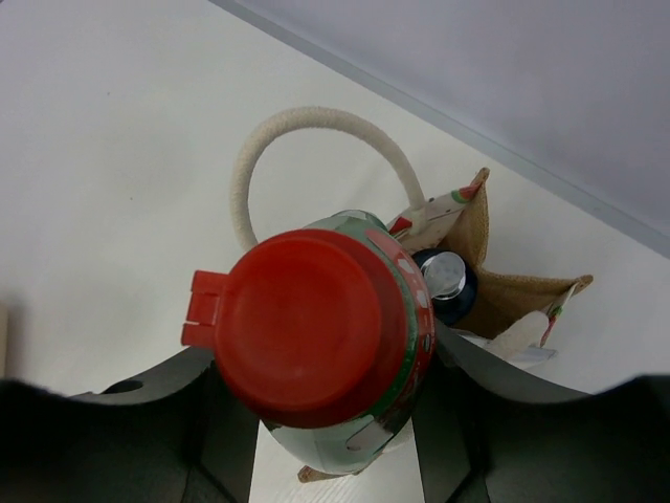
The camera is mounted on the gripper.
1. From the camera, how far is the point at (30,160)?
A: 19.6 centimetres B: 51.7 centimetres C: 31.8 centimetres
B
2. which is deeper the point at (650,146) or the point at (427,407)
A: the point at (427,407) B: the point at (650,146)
B
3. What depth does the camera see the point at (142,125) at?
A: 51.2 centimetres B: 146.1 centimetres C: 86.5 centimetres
A
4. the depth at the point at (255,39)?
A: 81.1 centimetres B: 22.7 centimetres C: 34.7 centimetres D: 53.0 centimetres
D
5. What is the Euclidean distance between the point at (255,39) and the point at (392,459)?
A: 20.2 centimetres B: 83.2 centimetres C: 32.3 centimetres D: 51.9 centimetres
D
